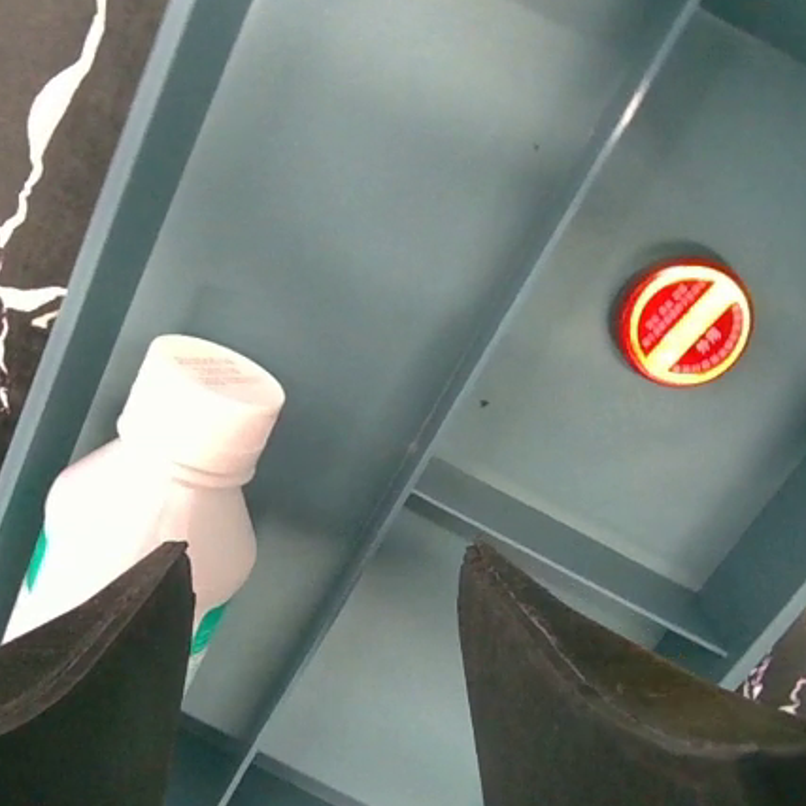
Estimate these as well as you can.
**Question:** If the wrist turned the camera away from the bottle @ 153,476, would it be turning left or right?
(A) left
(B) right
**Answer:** B

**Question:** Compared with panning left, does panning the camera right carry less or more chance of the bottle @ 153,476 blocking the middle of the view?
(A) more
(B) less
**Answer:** B

